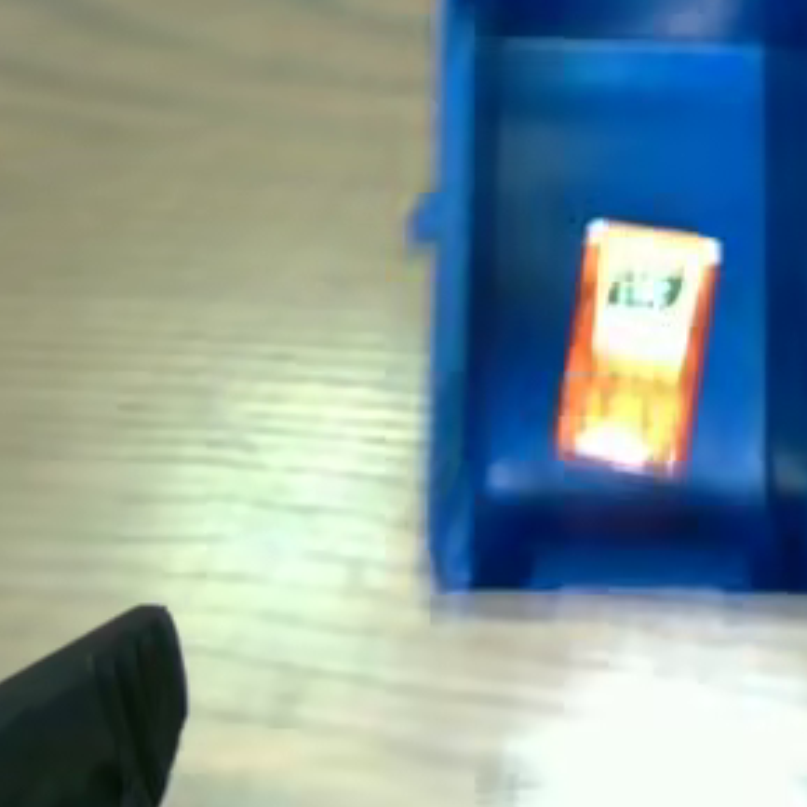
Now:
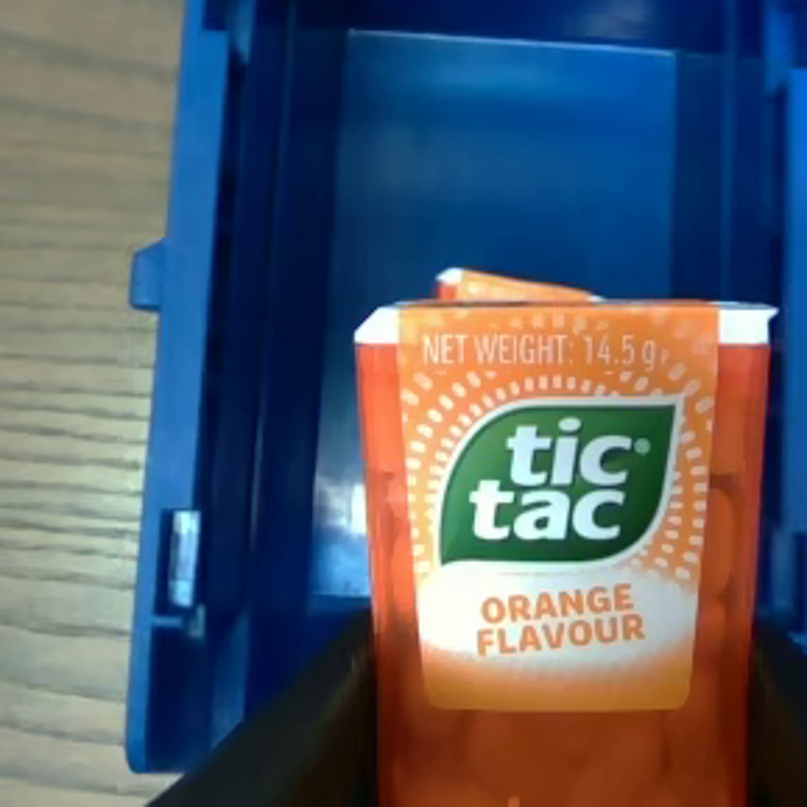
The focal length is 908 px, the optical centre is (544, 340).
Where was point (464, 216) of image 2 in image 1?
[597, 180]
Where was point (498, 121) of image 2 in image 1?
[626, 109]
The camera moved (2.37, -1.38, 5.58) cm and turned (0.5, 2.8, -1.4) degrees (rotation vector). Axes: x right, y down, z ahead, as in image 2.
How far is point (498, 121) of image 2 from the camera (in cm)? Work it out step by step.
Match in image 1: (626, 109)
Lens distortion: small
Without the rotation = (626, 109) rotated by (-0.5, -2.8, 1.4) degrees = (587, 120)
Shift in x = 587 - 498 = 89 px
Pixels from centre = 587 - 544 = 43 px
Depth = (focal length × move right - pixels from centre × move ahead) / shift = (908 × 2.37 - 43 × 5.58) / 89 = (2151.96 - 239.94) / 89 = 1912.02 / 89 = 21.5 cm
